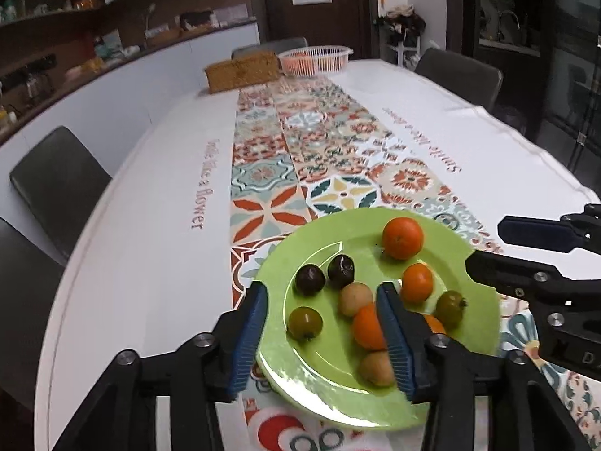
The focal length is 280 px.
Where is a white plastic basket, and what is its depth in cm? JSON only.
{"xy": [306, 61], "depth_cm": 83.3}
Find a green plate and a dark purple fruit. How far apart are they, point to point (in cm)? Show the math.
Green plate: at (316, 376), depth ≈ 18.1 cm
Dark purple fruit: at (308, 278), depth ≈ 23.3 cm
Gap in the image plane ≈ 6.6 cm
Depth gap = 23.3 − 18.1 = 5.2 cm
Total distance = √(gap in the image plane² + depth gap²) = √(6.6² + 5.2²) = 8.4 cm
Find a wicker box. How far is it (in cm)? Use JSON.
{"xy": [258, 68], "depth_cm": 82.8}
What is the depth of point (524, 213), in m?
0.302
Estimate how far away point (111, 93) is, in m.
1.076
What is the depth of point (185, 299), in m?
0.254
